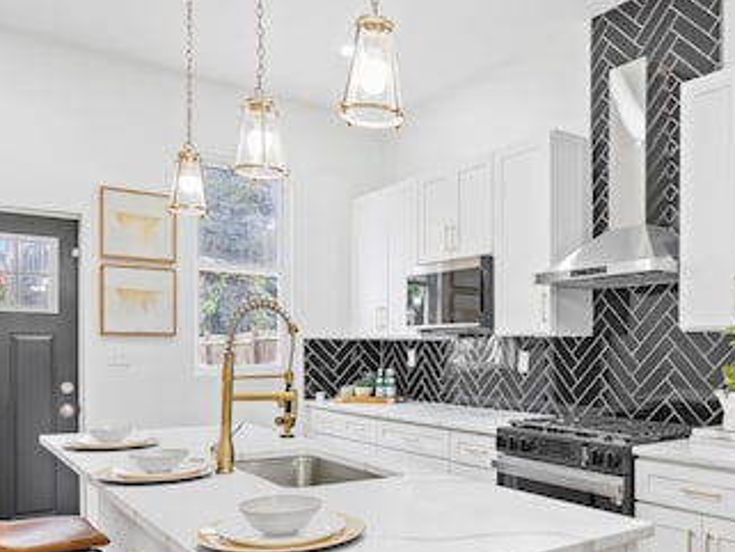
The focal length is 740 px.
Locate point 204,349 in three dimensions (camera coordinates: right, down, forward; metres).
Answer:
(-1.07, 0.52, 5.25)

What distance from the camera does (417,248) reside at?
192 inches

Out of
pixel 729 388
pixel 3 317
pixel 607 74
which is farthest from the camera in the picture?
pixel 3 317

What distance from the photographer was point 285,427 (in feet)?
8.80

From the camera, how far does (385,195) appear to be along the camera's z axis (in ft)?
17.4

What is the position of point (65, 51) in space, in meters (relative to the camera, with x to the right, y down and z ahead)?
(-1.74, -1.30, 4.96)

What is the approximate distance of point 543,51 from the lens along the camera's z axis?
4454 millimetres

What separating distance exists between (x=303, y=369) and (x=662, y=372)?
9.78 ft

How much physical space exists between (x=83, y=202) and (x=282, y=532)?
3.88 metres

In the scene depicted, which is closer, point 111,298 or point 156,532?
point 156,532

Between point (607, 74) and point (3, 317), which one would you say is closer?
point (607, 74)

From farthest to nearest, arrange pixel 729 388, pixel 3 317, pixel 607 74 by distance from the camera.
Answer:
pixel 3 317
pixel 607 74
pixel 729 388

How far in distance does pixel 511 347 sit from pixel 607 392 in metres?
0.86

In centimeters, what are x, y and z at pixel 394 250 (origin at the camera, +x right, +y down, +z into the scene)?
(21, -16, 515)

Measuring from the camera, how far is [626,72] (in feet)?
12.2

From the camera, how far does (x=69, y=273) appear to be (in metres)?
4.93

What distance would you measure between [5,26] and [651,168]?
3.70 m

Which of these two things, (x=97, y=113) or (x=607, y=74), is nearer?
(x=607, y=74)

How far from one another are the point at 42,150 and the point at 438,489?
377 centimetres

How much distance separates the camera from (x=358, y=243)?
5.63m

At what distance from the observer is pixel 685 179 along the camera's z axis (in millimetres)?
2985

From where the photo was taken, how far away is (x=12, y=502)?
15.3ft

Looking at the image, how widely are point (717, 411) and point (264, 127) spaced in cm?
227
